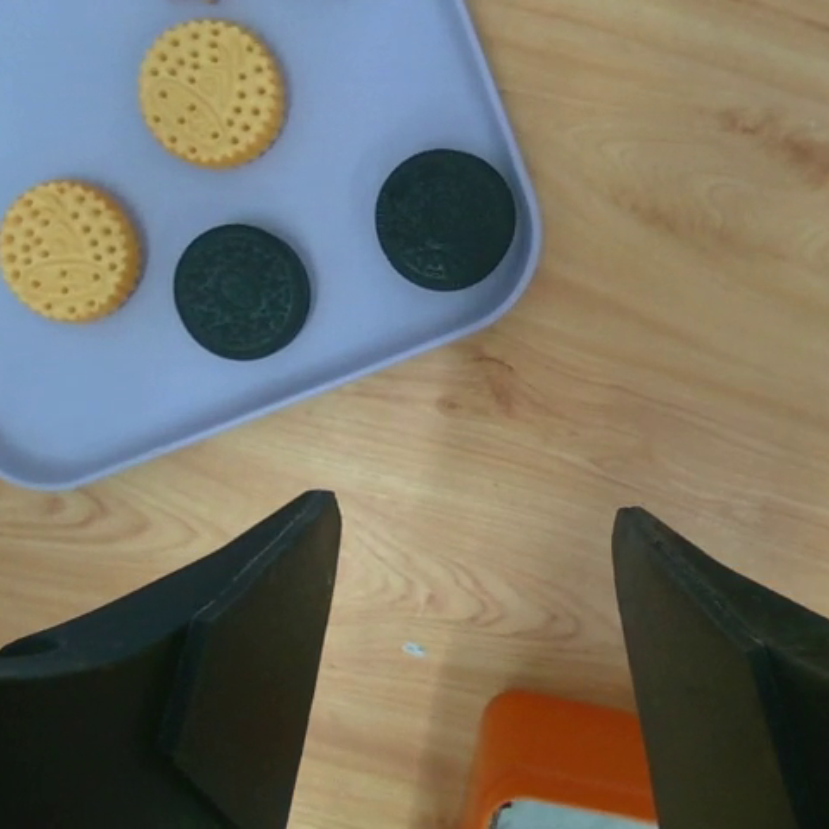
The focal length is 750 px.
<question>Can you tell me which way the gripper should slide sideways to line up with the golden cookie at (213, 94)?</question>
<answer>Left</answer>
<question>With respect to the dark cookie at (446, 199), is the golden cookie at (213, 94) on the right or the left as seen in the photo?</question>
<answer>Left</answer>
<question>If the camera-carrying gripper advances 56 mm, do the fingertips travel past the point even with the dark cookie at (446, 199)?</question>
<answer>No</answer>
